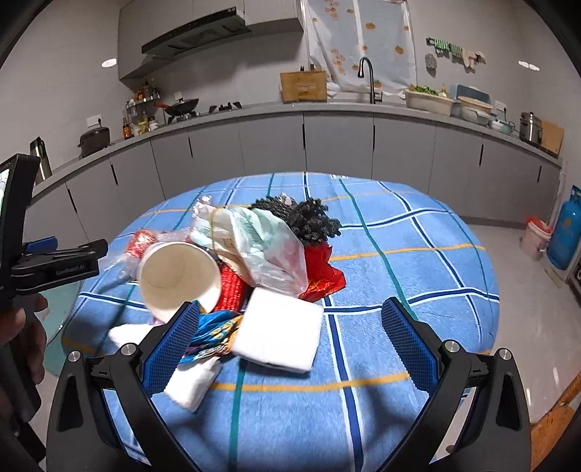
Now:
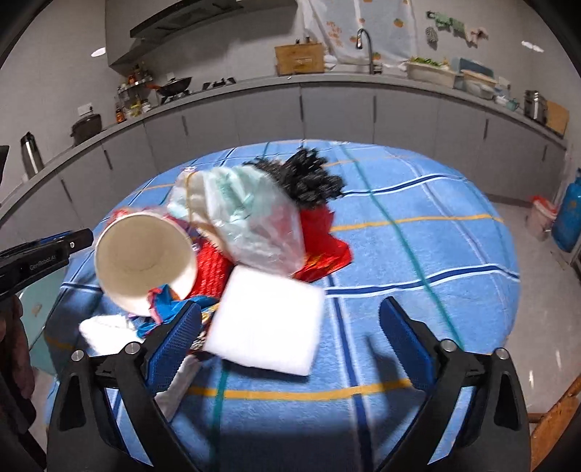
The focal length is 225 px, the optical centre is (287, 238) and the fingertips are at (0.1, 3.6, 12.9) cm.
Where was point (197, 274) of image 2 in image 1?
[220, 293]
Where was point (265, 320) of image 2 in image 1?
[278, 329]
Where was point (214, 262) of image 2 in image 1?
[233, 283]
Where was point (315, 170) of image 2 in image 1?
[318, 214]
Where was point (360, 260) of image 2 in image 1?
[353, 285]
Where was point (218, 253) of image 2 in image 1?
[237, 276]
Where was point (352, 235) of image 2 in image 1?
[346, 264]
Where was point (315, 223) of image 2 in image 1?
[316, 255]
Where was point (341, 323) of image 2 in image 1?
[335, 334]
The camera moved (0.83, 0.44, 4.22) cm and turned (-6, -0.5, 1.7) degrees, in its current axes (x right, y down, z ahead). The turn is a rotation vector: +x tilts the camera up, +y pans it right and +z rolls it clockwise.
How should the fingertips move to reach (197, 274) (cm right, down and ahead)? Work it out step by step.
Match in image 1: (220, 293)
Lens distortion: too large to triangulate
Estimated depth ≈ 15.5 cm
Right of the camera ≈ -6.6 cm
Down from the camera ≈ 2.7 cm
From the fingertips = (right, down, depth) - fingertips = (-6.6, 2.7, 15.5) - (0.1, 3.6, 12.9) = (-6.7, -0.9, 2.6) cm
Would the fingertips close on that exact spot? no
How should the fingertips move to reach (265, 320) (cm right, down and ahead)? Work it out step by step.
Match in image 1: (278, 329)
Lens distortion: too large to triangulate
Estimated depth ≈ 11.3 cm
Right of the camera ≈ -1.1 cm
Down from the camera ≈ 4.4 cm
From the fingertips = (right, down, depth) - fingertips = (-1.1, 4.4, 11.3) - (0.1, 3.6, 12.9) = (-1.2, 0.8, -1.6) cm
Would the fingertips close on that exact spot? yes
